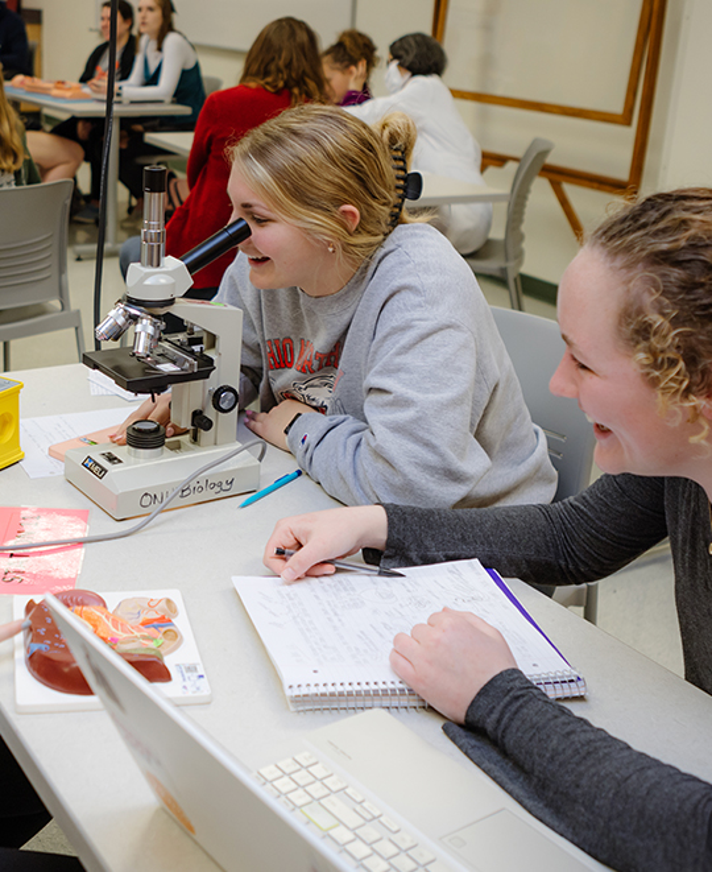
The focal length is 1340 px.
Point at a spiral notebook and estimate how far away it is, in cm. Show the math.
Position in the image: (367, 624)
Endpoints: (259, 632), (551, 643)
Size in pixels = sqrt((551 - 259)^2 + (643 - 632)^2) = 292 px
Actual size: about 24.4 cm
Distance = focal length * actual size / size in pixels = 1340 * 24.4 / 292 = 112.0 cm
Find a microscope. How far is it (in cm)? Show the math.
Position in the image: (176, 370)
Endpoints: (160, 504), (165, 172)
Size in pixels = sqrt((165 - 160)^2 + (504 - 172)^2) = 332 px
Actual size: about 32.6 cm
Distance = focal length * actual size / size in pixels = 1340 * 32.6 / 332 = 131.6 cm
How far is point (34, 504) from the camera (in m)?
1.279
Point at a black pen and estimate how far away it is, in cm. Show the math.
Position in the image: (347, 565)
Endpoints: (274, 550), (404, 575)
Size in pixels = sqrt((404 - 274)^2 + (575 - 550)^2) = 132 px
Actual size: about 11.8 cm
Distance = focal length * actual size / size in pixels = 1340 * 11.8 / 132 = 119.8 cm
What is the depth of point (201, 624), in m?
1.118
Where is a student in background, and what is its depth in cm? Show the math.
Position in the image: (368, 327)
Endpoints: (265, 122), (459, 501)
Size in pixels = sqrt((459 - 265)^2 + (501 - 122)^2) = 426 px
Actual size: about 45.0 cm
Distance = focal length * actual size / size in pixels = 1340 * 45.0 / 426 = 141.5 cm
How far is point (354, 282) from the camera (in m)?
1.456
